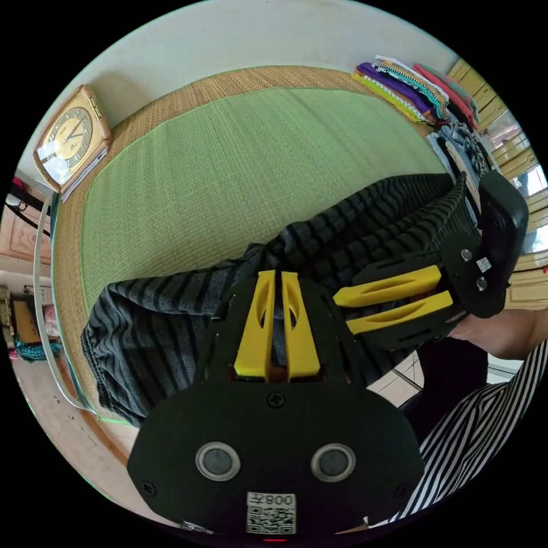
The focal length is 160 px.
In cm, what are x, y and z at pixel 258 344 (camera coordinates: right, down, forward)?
(-0.9, 3.1, 7.2)

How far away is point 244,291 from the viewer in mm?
102

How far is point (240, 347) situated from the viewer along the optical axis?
7.1 cm

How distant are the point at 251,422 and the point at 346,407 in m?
0.033

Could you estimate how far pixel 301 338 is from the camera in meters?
0.075

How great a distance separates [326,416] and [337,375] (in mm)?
21

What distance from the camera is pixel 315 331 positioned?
0.078 meters

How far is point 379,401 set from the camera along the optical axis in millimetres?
43

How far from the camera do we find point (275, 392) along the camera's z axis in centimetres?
4.9

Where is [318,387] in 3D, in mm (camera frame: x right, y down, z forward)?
(15, 40, 50)

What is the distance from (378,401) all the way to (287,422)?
3.5 cm

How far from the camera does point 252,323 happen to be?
0.082m

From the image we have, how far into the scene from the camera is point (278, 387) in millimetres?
51

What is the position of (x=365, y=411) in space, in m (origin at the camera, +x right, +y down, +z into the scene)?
(0.032, 0.047, 0.041)

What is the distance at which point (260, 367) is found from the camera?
0.206 feet

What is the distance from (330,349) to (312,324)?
0.055ft
